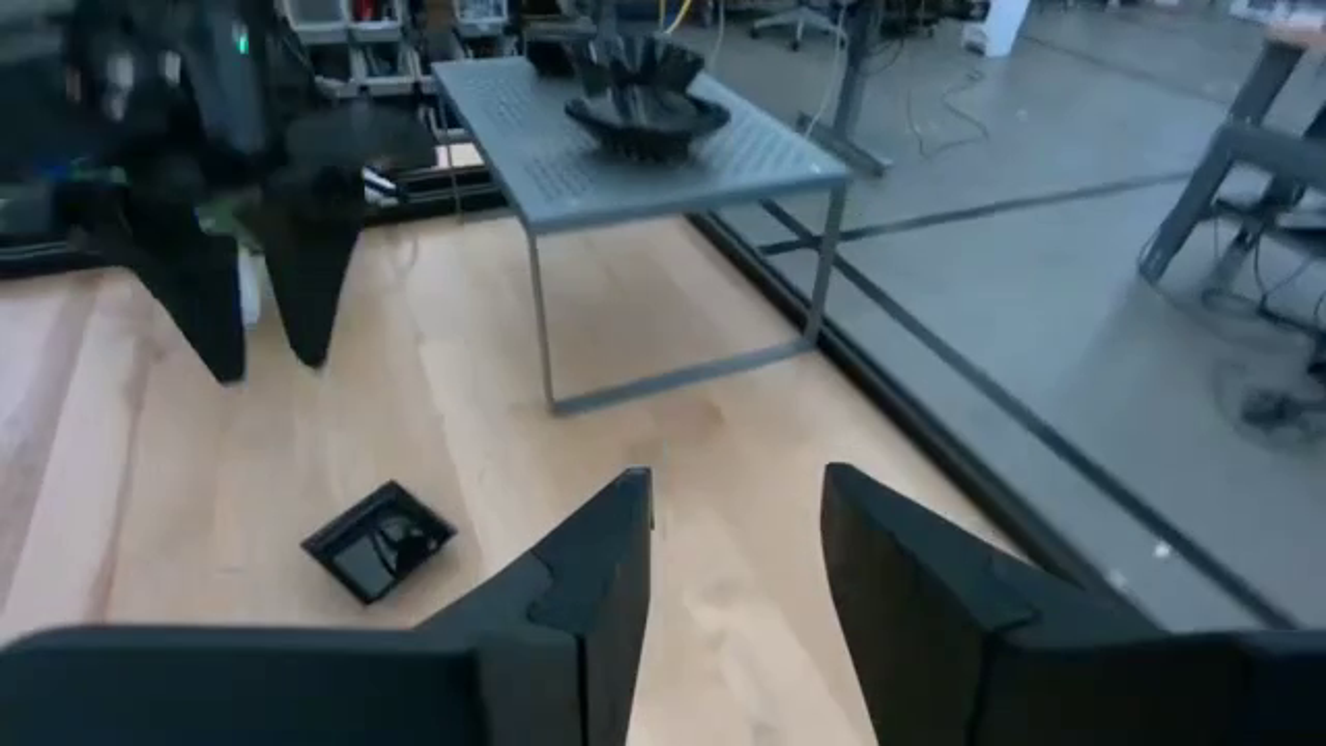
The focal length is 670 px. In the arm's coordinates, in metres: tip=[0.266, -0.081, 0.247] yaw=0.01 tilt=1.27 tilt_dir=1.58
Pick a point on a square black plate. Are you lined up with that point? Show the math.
Square black plate: pixel (384, 537)
Where the gripper would land, going straight down: below the image
Error right in the image ≈ -0.167 m
Error up in the image ≈ 0.171 m
Image right, in the arm's axes = (cos(yaw), sin(yaw)) = (cos(0.01), sin(0.01)) = (1.000, 0.010)
Image up, in the arm's axes = (-sin(yaw), cos(yaw)) = (-0.010, 1.000)
Move = error right · image right + error up · image up = -0.167 · (1.000, 0.010) + 0.171 · (-0.010, 1.000) = (-0.169, 0.169) m
New position = tip + move = (0.266, -0.081) + (-0.169, 0.169) = (0.097, 0.088) m
Distance to move = √((-0.169)² + 0.169²) = 0.239 m
Lined up (within 0.02 m)? 0.239 ≥ 0.02, so no
